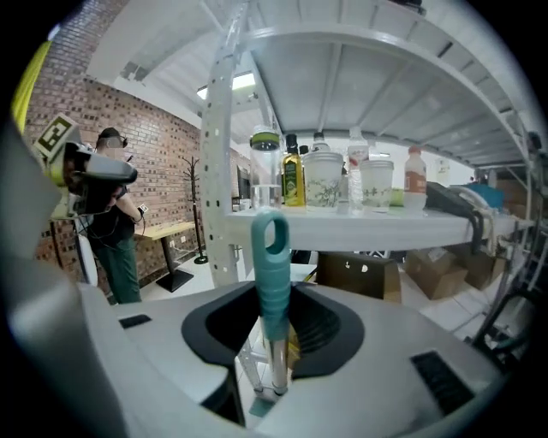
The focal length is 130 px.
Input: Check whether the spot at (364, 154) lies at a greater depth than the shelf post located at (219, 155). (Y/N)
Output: Y
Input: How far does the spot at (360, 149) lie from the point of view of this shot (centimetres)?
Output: 28.1 cm, roughly.
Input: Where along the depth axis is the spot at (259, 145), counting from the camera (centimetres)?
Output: I'd say 24.1 cm.
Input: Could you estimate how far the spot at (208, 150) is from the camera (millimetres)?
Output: 191 mm or so.
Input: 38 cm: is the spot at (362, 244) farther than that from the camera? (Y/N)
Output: N
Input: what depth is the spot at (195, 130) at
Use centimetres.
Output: Estimated at 201.5 cm.
